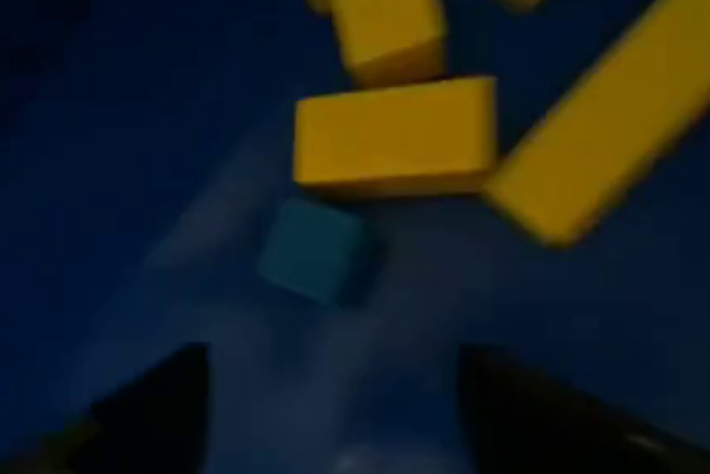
estimated width of the small blue block @ (320,243)	37 mm.
camera range to the small yellow block @ (387,5)	180 mm.
the small blue block @ (320,243) observed depth	183 mm.
Euclidean distance the small blue block @ (320,243) to the small yellow block @ (387,5)	82 mm.
